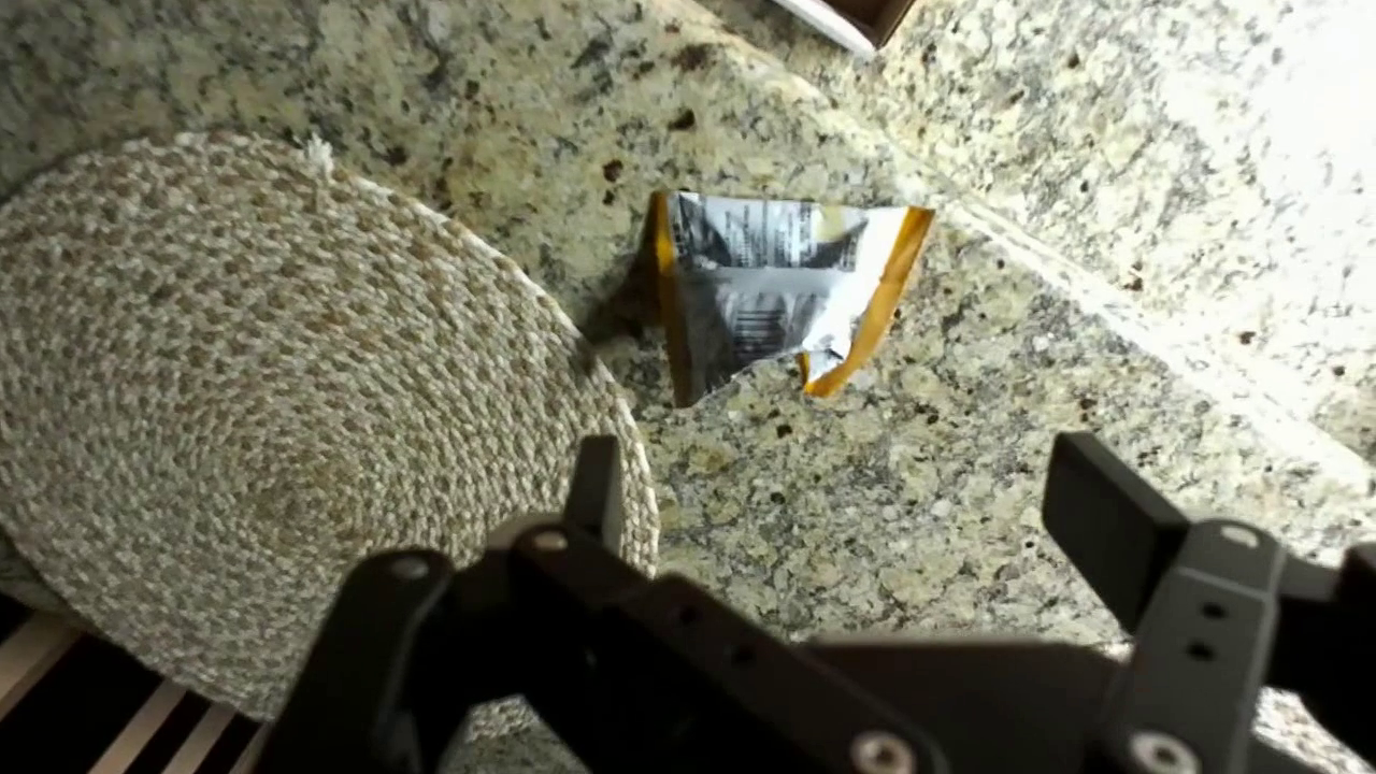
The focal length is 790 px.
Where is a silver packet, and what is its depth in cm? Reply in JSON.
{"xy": [754, 285], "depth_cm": 30.8}
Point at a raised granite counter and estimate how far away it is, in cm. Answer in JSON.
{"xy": [893, 504], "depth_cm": 38.4}
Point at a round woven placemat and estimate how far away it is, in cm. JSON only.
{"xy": [269, 377], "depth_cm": 38.4}
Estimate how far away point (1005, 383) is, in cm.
34.9
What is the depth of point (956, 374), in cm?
35.0
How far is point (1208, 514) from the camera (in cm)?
37.1
